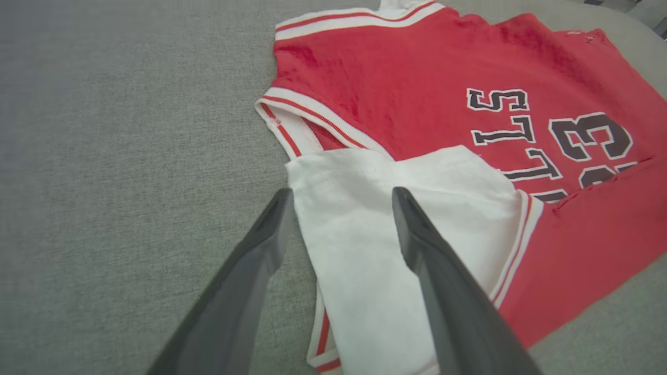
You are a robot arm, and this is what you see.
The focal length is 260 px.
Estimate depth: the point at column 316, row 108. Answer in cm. Approx. 16.9 cm.
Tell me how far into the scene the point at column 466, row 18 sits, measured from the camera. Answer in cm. Approx. 23.3 cm.
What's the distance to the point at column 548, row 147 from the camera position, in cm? Approx. 19.8 cm.
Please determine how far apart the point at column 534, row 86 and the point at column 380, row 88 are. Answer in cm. Approx. 15.6 cm.
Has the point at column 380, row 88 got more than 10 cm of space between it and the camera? Yes.
